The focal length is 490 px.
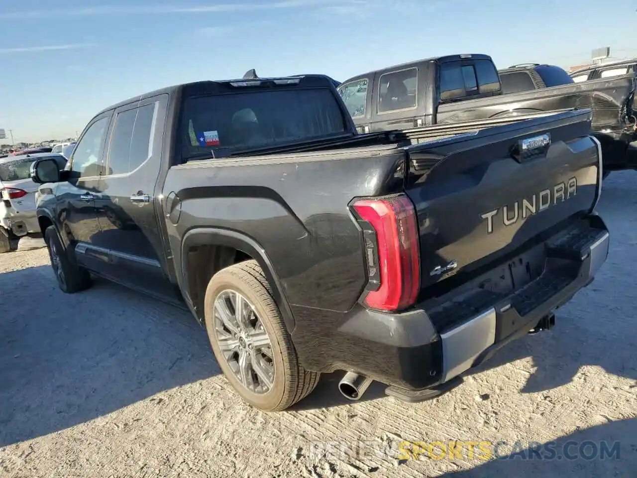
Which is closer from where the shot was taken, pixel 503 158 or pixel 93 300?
pixel 503 158

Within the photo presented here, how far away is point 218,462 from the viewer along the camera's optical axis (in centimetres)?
263

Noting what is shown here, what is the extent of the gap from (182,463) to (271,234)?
4.43 ft

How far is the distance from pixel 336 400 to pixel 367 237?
145cm

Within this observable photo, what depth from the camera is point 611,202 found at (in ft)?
22.6

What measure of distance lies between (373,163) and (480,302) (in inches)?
33.8

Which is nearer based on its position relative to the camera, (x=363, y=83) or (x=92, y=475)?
(x=92, y=475)

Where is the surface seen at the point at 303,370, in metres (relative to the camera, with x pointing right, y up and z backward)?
(-0.08, -0.71, -2.69)

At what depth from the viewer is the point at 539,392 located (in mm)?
2885

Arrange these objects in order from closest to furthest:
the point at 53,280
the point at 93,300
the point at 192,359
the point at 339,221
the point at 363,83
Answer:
the point at 339,221, the point at 192,359, the point at 93,300, the point at 53,280, the point at 363,83

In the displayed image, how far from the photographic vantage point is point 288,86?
13.0 feet

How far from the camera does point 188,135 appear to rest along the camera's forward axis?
3381 mm

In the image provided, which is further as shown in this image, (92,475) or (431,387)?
(92,475)

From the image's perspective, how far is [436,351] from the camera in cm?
205

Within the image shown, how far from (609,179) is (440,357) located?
25.9 ft

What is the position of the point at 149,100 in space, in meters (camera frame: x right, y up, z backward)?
(-1.26, 1.03, -3.67)

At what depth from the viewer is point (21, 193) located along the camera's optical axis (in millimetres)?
8430

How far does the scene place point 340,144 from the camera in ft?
12.1

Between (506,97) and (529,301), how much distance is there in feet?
15.6

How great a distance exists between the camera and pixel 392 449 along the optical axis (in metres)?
2.56

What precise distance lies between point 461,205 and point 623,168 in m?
5.20

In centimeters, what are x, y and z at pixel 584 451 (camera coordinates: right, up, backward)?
(129, -103, -238)

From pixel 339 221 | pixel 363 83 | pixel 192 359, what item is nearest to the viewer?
pixel 339 221
